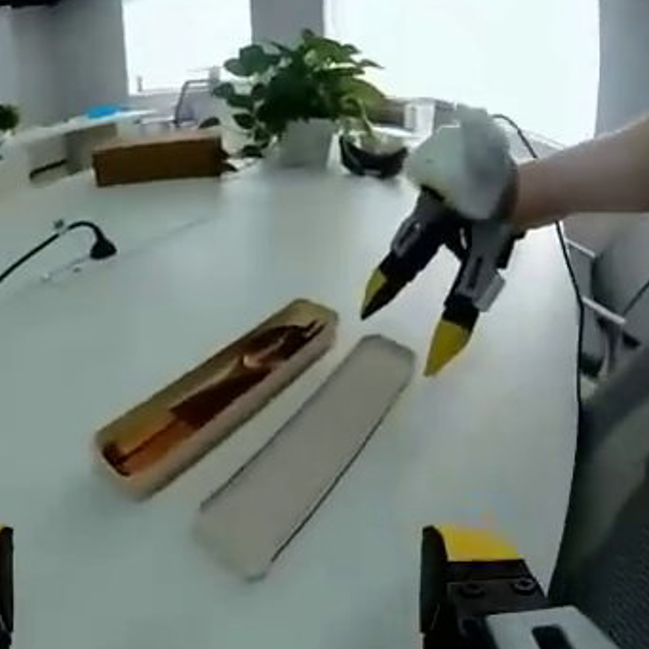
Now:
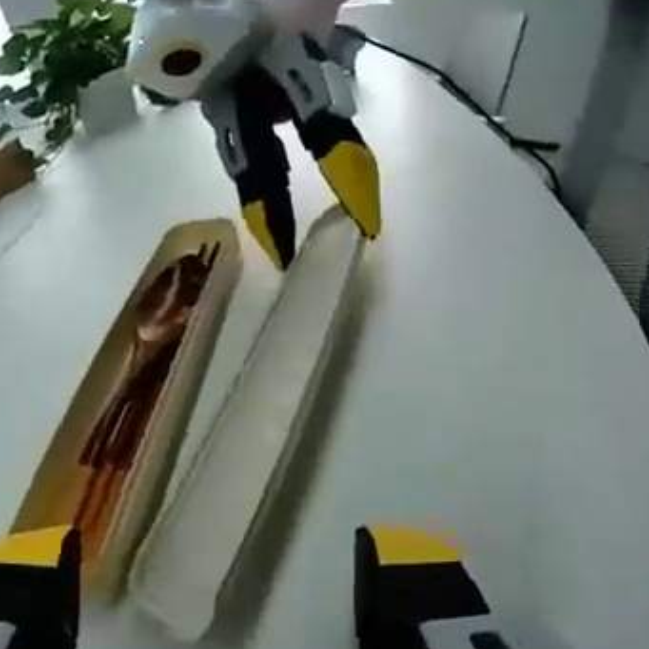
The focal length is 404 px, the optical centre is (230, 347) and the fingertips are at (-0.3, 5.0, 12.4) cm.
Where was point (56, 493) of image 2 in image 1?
[144, 422]
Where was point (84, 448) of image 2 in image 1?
[177, 404]
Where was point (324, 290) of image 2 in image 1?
[362, 396]
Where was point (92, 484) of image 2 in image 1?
[169, 426]
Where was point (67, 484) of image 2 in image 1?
[153, 418]
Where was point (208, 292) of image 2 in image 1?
[298, 356]
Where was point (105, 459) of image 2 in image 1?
[184, 417]
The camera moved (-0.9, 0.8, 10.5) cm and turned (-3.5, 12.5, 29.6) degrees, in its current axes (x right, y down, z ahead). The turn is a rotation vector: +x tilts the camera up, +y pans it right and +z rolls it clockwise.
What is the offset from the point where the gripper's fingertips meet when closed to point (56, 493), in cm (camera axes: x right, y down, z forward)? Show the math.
Match in image 1: (144, 422)
Lens distortion: too large to triangulate
Depth by eye ≈ 16.2 cm
Right of the camera ≈ -7.9 cm
Down from the camera ≈ 6.6 cm
Offset = (right, down, depth) - fingertips = (-7.9, 6.6, 16.2) - (-0.3, 5.0, 12.4) = (-7.6, 1.6, 3.8) cm
If I closed now, would that point be between the fingertips? no
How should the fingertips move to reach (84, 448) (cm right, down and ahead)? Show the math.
Match in image 1: (177, 404)
Lens distortion: too large to triangulate
Depth by eye ≈ 17.7 cm
Right of the camera ≈ -6.9 cm
Down from the camera ≈ 4.7 cm
Offset = (right, down, depth) - fingertips = (-6.9, 4.7, 17.7) - (-0.3, 5.0, 12.4) = (-6.6, -0.3, 5.3) cm
If I closed now, would that point be between the fingertips? no
